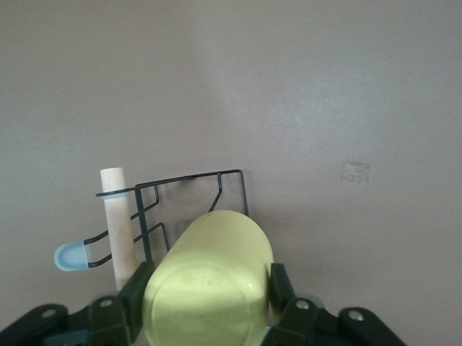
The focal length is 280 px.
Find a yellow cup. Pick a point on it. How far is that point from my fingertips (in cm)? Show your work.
Where the fingertips would meet: at (214, 275), depth ≈ 16.4 cm
Yellow cup: at (206, 293), depth ≈ 12.0 cm
Forward = object depth − fingertip depth = 12.0 − 16.4 = -4.4 cm
Right of the fingertips ≈ -0.1 cm
Down from the fingertips ≈ -0.8 cm
Straight-line distance = √(forward² + right² + down²) = √((-4.4)² + (-0.1)² + (-0.8)²) = 4.5 cm
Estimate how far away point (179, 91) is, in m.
0.34
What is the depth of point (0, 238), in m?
0.38
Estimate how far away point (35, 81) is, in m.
0.36
